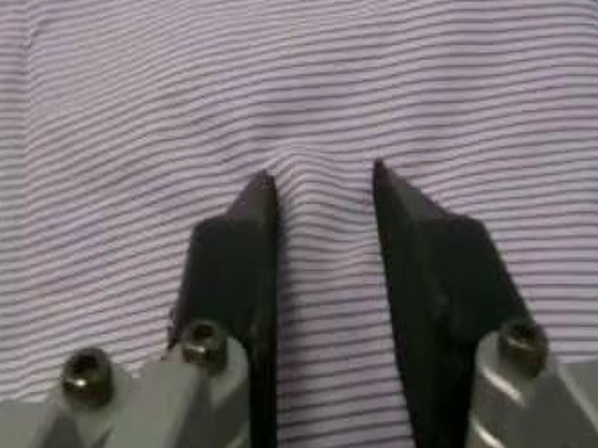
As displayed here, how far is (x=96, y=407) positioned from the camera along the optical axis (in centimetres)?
8.3

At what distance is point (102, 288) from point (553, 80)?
0.383 feet

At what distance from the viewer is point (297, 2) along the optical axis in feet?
0.517

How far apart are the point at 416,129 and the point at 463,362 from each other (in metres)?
0.061

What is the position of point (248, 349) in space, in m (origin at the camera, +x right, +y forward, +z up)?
(-0.008, 0.093, -0.015)

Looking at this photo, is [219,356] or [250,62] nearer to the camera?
[219,356]

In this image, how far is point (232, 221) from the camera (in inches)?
4.52

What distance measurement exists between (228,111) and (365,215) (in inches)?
1.58

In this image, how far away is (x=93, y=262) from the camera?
0.143m

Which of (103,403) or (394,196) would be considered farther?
(394,196)

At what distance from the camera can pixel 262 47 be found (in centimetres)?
15.3

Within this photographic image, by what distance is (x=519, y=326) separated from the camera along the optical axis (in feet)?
0.303

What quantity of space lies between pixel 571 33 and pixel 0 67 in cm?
15.5

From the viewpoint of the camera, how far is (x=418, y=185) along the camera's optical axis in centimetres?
14.2

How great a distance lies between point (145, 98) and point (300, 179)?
0.150 feet

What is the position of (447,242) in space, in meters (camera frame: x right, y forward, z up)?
(0.027, 0.109, -0.003)

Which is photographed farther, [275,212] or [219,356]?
[275,212]

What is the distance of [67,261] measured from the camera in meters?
0.145

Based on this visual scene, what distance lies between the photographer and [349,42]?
0.496 ft

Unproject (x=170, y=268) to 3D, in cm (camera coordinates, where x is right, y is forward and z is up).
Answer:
(-3.1, 13.9, -0.8)

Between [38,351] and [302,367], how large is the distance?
0.216 ft
